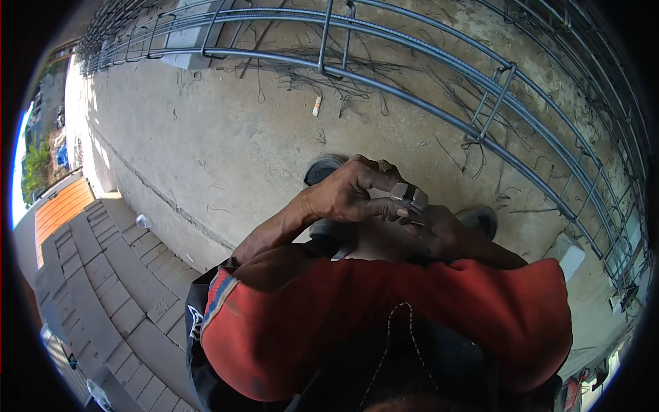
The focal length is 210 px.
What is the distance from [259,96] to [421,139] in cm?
35.9

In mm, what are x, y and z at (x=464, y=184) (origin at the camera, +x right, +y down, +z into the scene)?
(266, -41, 386)

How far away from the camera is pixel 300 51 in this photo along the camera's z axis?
33.9 centimetres

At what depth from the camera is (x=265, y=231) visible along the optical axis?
0.931 ft

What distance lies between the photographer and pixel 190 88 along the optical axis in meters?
0.44

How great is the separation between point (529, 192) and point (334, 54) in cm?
51.9

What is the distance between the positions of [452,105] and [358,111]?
18.4cm

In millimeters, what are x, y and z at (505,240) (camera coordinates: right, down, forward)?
(419, 92, 400)

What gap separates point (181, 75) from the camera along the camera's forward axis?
1.391 feet

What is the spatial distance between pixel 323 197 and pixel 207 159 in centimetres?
51.3

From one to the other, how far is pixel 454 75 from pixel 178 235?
118.2 centimetres

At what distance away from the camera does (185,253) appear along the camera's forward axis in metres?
0.86

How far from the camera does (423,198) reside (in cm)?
18.3

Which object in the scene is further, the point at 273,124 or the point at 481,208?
the point at 273,124

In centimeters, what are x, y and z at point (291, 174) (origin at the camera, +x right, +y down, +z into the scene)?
(-10.9, -7.0, 49.1)

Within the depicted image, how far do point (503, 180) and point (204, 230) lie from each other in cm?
97.7

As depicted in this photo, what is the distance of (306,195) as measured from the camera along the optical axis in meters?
0.25

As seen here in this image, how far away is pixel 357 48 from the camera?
0.32 m

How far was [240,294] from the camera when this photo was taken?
4.07 inches
